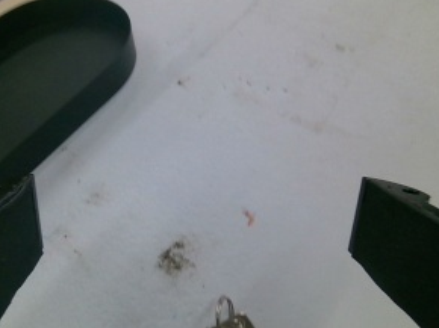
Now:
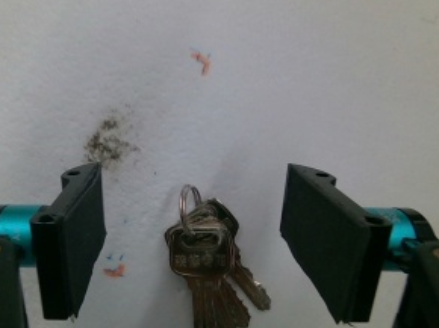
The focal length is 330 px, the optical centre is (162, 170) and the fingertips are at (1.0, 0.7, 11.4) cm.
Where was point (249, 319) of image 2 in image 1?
out of view
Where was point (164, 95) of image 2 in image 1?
[219, 234]
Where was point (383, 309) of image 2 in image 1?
out of view
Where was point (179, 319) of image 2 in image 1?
out of view
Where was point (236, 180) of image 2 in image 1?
[263, 305]
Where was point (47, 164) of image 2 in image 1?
[131, 262]
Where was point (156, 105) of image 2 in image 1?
[213, 239]
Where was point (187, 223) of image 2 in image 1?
[221, 326]
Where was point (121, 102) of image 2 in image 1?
[190, 232]
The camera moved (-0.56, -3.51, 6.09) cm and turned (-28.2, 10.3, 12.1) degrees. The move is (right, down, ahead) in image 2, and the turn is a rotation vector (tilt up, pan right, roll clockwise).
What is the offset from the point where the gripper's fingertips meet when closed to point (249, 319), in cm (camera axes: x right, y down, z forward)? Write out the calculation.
Same point in image 1: out of view, so can't triangulate
Estimated depth ≈ 13.7 cm
Right of the camera = (x - centre x) · depth / focal length = (249 - 162) · 13.7 / 330 = 3.6 cm
Down from the camera = (y - centre y) · depth / focal length = (319 - 170) · 13.7 / 330 = 6.2 cm
From the fingertips = (right, down, depth) - fingertips = (3.6, 6.2, 13.7) - (1.0, 0.7, 11.4) = (2.6, 5.5, 2.3) cm
Between the fingers? no
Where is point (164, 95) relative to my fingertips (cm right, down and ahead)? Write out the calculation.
Same point in image 1: (219, 234)
Lens distortion: small
With the camera's turn undone = (219, 234) rotated by (28.2, -10.3, -12.1) degrees = (154, 61)
Shift in y = 61 - 95 = -34 px
Pixels from centre = 61 - 170 = -109 px
Depth = (focal length · move down - pixels from centre · move ahead) / shift = (330 · (-3.51) - (-109) · 6.09) / (-34) = (-1158.3 - (-663.81)) / (-34) = -494.49 / (-34) = 14.5 cm
Right of the camera = (x - centre x) · depth / focal length = (164 - 162) · 14.5 / 330 = 0.1 cm
Down from the camera = (y - centre y) · depth / focal length = (95 - 170) · 14.5 / 330 = -3.3 cm
From the fingertips = (right, down, depth) - fingertips = (0.1, -3.3, 14.5) - (1.0, 0.7, 11.4) = (-0.9, -4.0, 3.1) cm
Between the fingers? no
